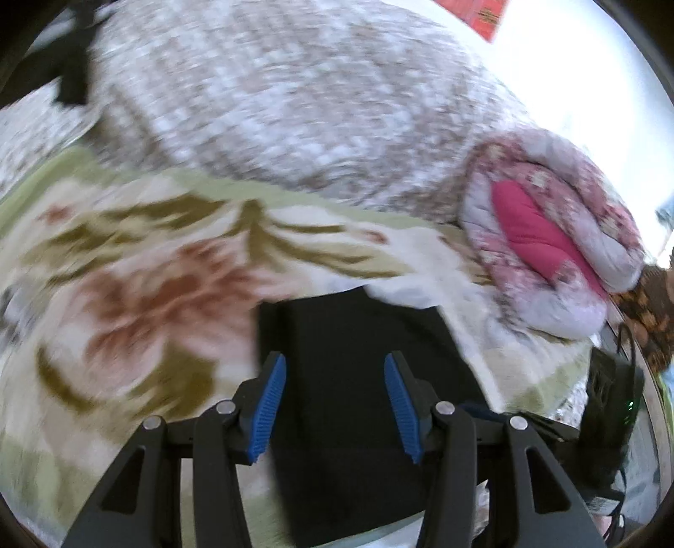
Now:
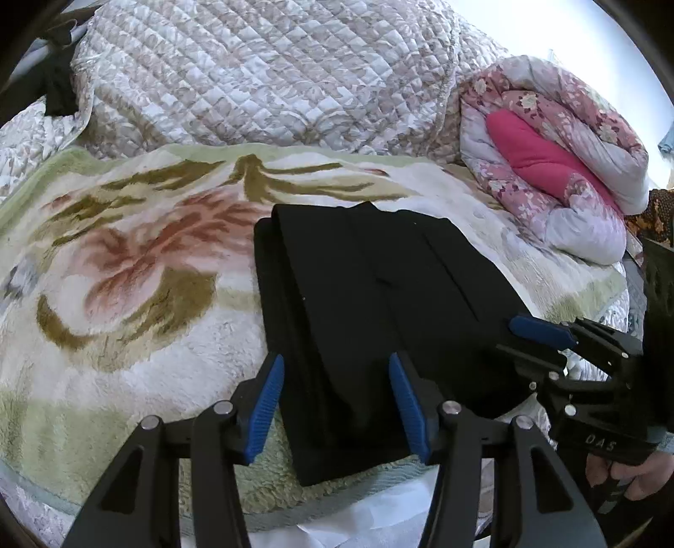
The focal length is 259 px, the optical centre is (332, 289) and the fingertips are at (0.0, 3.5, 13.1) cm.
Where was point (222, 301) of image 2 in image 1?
[223, 391]
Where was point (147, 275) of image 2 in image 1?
[148, 343]
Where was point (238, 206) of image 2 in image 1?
[240, 272]
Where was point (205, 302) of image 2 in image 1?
[207, 391]
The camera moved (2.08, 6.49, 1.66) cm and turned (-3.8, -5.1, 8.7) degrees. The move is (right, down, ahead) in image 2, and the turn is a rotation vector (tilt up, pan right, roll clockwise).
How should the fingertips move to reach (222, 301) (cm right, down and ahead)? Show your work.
Same point in image 1: (223, 391)
Lens distortion: too large to triangulate
Depth ≈ 15.9 cm
Right of the camera ≈ -7.2 cm
Down from the camera ≈ 0.8 cm
Offset = (right, down, depth) - fingertips = (-7.2, 0.8, 15.9) - (0.0, 3.5, 13.1) = (-7.2, -2.7, 2.8) cm
Between the fingers? no
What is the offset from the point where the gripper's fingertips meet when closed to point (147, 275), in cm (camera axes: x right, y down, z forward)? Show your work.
Same point in image 1: (148, 343)
Lens distortion: too large to triangulate
Depth ≈ 16.7 cm
Right of the camera ≈ -14.7 cm
Down from the camera ≈ -1.1 cm
Offset = (right, down, depth) - fingertips = (-14.7, -1.1, 16.7) - (0.0, 3.5, 13.1) = (-14.7, -4.6, 3.6) cm
Between the fingers? no
